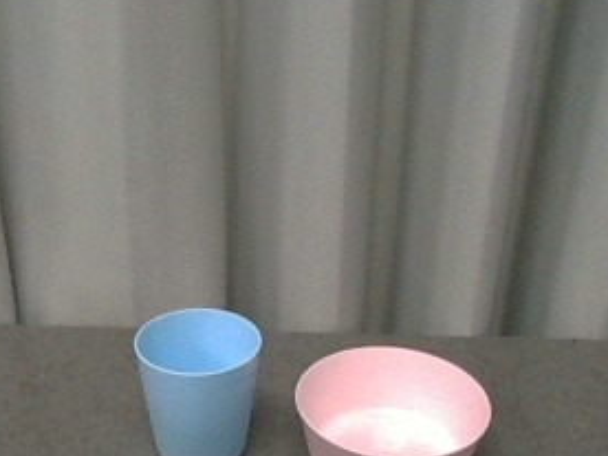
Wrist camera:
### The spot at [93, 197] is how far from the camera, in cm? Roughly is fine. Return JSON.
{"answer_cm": 66}

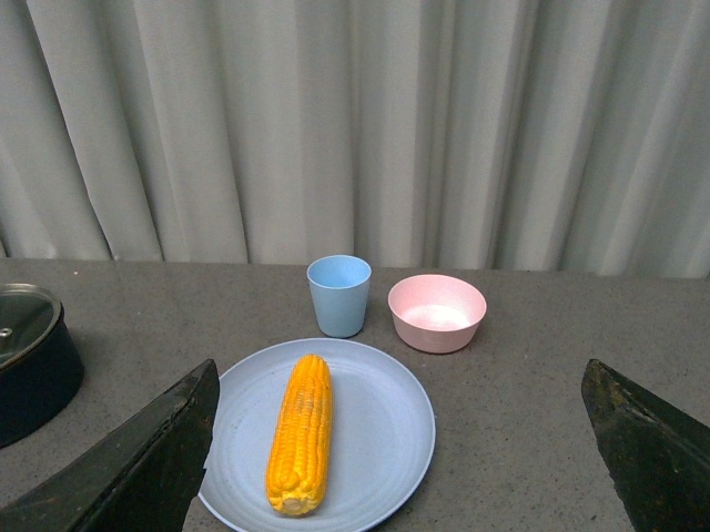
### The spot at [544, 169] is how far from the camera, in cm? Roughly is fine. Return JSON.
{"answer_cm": 63}

